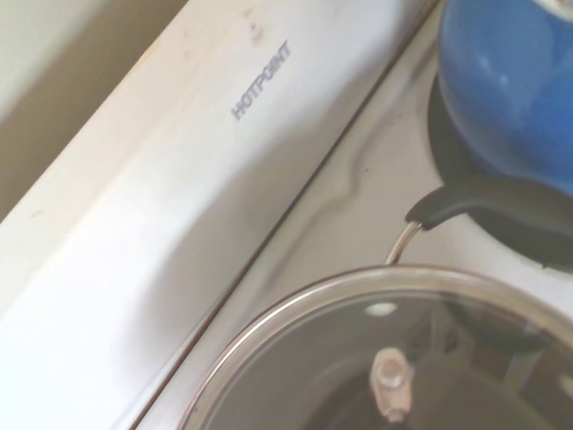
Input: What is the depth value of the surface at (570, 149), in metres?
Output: Roughly 0.242 m
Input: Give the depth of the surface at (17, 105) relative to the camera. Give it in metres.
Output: Roughly 0.354 m
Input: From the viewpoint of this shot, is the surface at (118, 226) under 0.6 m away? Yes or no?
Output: Yes
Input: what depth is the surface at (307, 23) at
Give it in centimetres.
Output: Roughly 26.8 cm
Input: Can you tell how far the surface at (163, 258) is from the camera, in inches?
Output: Roughly 9.9 in
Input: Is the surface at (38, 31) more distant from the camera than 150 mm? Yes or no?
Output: Yes
